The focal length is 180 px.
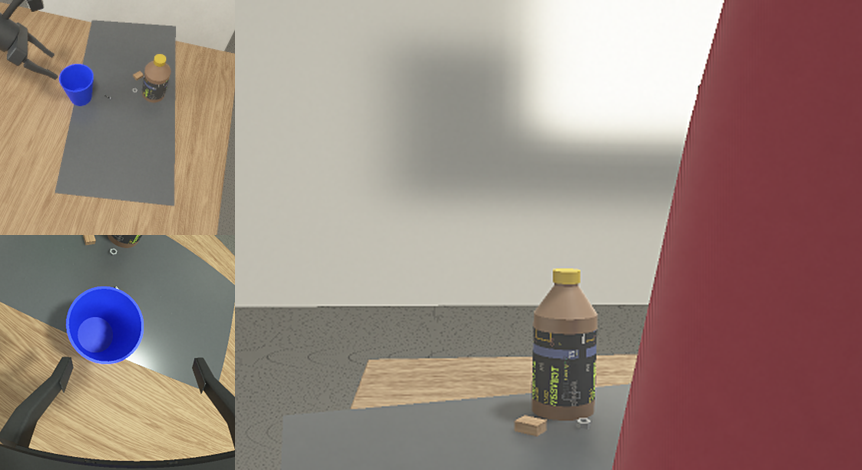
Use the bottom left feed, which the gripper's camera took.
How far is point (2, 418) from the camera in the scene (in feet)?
0.834

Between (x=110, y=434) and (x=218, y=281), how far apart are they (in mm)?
420

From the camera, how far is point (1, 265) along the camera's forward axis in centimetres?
25.9

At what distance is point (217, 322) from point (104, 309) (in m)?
0.266

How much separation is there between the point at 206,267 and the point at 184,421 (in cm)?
35.8

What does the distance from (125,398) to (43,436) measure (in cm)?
15.7

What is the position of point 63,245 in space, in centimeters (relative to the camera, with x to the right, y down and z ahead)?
(-10.3, -19.6, 29.0)

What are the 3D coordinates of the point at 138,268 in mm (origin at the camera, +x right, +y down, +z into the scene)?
(40, -161, 326)

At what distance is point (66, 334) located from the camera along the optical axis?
28.9 centimetres

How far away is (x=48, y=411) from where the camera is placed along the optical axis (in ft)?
0.904

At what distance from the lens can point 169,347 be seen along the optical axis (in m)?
0.334

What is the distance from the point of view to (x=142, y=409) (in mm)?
316

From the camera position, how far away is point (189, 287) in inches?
13.94

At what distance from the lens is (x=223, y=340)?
1.222 feet

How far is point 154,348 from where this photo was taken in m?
0.326

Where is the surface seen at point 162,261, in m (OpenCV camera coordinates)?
(0.092, -0.189, 0.340)
